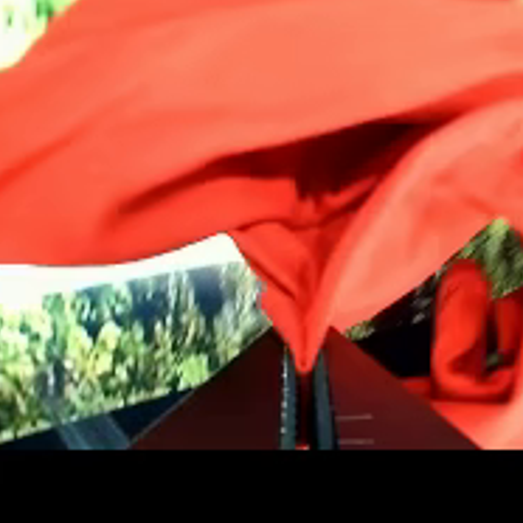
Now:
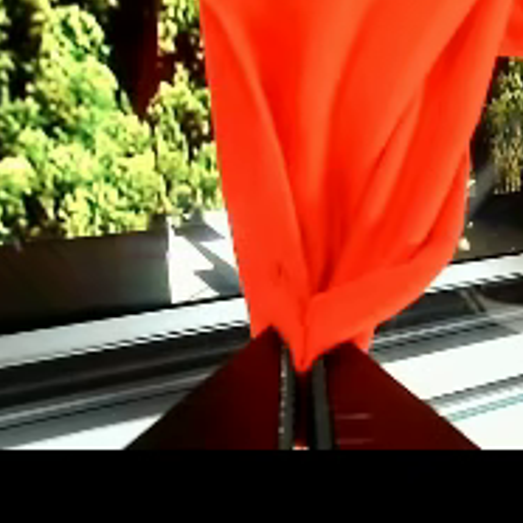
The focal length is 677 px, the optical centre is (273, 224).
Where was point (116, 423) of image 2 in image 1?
out of view
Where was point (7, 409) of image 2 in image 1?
out of view
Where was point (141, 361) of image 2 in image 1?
out of view
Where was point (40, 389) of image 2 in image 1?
out of view
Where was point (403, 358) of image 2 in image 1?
out of view
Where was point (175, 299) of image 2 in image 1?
out of view
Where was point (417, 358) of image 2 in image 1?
out of view
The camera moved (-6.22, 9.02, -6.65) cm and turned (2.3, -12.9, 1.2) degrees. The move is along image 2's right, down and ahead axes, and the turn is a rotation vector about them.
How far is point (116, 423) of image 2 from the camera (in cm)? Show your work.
Same point in image 1: out of view, so can't triangulate
Depth ≈ 26.0 cm
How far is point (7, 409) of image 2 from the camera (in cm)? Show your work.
Same point in image 1: out of view, so can't triangulate
Depth ≈ 24.2 cm
